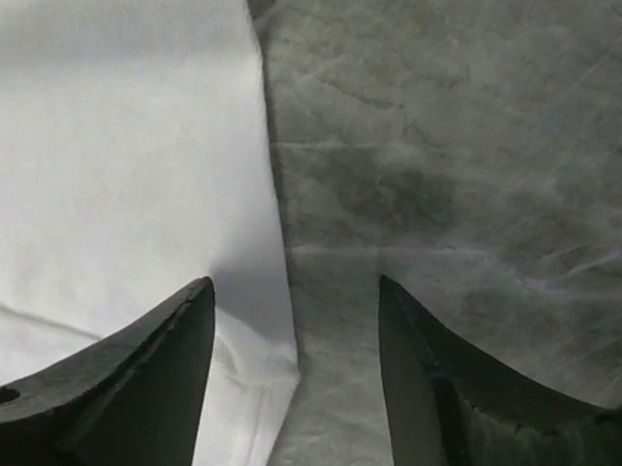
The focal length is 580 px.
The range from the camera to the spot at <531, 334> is 15.8 centimetres.
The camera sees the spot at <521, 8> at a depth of 11.3 centimetres.
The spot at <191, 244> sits 15.1 centimetres from the camera.
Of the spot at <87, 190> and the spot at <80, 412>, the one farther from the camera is the spot at <87, 190>.
